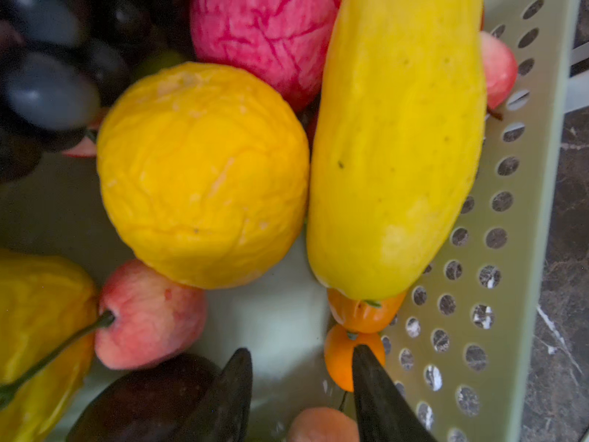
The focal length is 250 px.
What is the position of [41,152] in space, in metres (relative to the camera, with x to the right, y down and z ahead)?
(-0.067, -0.017, 0.068)

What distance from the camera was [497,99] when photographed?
10.5 cm

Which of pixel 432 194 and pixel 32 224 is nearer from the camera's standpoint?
pixel 432 194

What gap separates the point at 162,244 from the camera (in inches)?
2.64

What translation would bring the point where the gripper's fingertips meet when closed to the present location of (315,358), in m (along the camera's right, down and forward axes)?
(0.010, 0.025, 0.049)

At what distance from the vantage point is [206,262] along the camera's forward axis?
71 millimetres

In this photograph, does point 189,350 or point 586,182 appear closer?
point 189,350

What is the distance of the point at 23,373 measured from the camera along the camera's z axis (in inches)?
2.53

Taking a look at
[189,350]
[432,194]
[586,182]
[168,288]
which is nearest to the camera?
[432,194]

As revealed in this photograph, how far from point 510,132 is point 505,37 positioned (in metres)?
0.047

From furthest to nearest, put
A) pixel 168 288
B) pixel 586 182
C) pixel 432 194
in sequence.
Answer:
1. pixel 586 182
2. pixel 168 288
3. pixel 432 194

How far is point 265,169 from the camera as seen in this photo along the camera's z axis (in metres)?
0.069

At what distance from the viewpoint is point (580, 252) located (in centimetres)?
22.0

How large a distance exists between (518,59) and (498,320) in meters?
0.108

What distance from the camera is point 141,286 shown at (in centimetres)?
9.1

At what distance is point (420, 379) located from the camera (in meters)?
0.111

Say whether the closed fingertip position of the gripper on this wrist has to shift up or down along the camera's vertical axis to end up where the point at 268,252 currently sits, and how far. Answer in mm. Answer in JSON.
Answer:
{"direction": "up", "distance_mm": 40}

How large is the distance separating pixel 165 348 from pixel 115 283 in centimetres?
2.9

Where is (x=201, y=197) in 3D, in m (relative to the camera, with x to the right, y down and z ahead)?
(-0.024, -0.006, 0.064)

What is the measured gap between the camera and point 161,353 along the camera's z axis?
92mm

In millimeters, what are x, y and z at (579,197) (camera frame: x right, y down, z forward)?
(269, -21, 223)

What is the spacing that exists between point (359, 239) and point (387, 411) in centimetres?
4.2

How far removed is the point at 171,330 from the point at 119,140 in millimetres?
63

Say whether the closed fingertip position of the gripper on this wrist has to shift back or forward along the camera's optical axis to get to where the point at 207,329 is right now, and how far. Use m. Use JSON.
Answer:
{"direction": "forward", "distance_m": 0.034}

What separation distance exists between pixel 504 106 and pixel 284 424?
0.614 ft

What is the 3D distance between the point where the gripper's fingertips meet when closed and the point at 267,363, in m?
0.051
